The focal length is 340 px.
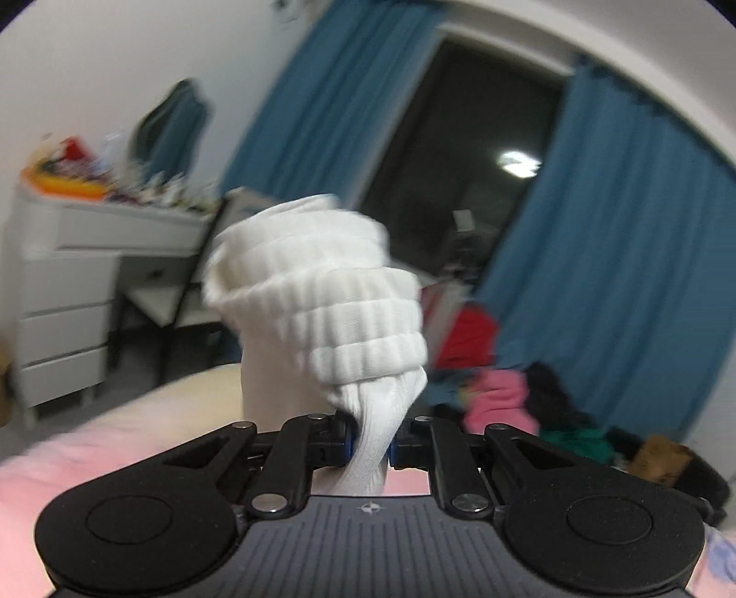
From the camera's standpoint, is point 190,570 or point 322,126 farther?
point 322,126

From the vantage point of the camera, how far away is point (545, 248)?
1.494 meters

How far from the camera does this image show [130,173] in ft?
3.873

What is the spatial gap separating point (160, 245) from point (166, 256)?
0.070 meters

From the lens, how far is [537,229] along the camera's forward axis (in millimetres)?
1513

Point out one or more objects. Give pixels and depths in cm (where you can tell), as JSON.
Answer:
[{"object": "curtains", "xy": [621, 276], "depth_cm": 143.0}, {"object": "white garment", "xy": [322, 304]}, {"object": "chair", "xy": [184, 295], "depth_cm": 109.8}, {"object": "bed", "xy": [115, 442], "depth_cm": 29.0}, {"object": "desk", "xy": [69, 258]}]

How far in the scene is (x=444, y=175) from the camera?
5.638 feet

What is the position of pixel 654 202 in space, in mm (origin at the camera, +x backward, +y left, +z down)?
(-1330, -1525, -646)

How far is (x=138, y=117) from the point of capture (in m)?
1.058

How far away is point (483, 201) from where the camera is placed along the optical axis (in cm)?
167.4

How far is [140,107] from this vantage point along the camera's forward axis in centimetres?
103.8

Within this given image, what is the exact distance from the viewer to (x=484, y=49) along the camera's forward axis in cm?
154.2

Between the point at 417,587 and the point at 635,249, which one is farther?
the point at 635,249

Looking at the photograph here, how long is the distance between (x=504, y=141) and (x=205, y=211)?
1.603m

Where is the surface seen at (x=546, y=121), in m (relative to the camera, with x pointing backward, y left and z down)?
(-1.526, -0.971, -1.126)

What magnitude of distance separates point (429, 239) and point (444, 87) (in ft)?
3.098

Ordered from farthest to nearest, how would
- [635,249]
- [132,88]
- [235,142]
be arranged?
[235,142] > [635,249] > [132,88]

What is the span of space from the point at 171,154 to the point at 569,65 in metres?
2.259
